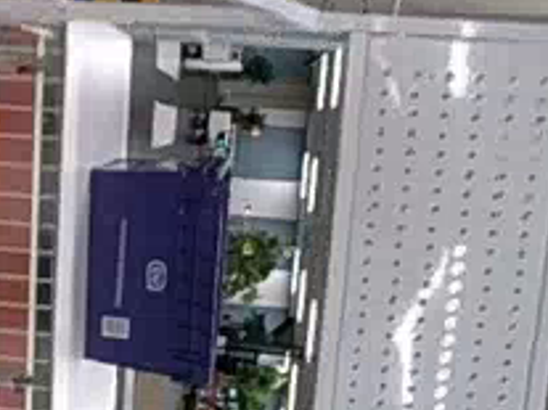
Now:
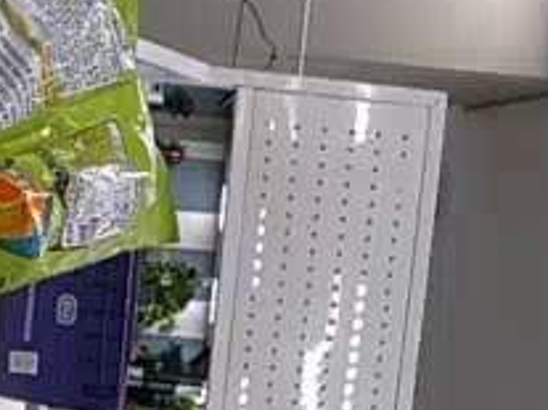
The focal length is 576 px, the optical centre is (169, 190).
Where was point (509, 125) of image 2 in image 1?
out of view
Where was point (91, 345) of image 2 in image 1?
[181, 311]
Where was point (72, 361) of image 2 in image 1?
[162, 326]
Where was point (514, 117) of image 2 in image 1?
out of view
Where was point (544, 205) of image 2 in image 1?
out of view
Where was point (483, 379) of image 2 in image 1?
out of view
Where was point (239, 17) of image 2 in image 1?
out of view
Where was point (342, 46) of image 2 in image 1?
out of view
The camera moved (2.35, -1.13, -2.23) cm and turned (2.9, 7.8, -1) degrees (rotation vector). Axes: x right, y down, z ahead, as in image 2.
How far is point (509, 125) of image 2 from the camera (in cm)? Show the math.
Match in image 1: out of view, so can't triangulate
Depth ≈ 255.1 cm
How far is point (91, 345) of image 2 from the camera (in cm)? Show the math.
Match in image 1: (181, 311)
Lens distortion: small
With the camera's turn undone = (181, 311) rotated by (-2.9, -7.8, 1) degrees = (100, 342)
Disparity in x = 100 − 91 = 9 px, too small to triangulate
Depth ≈ 138.9 cm
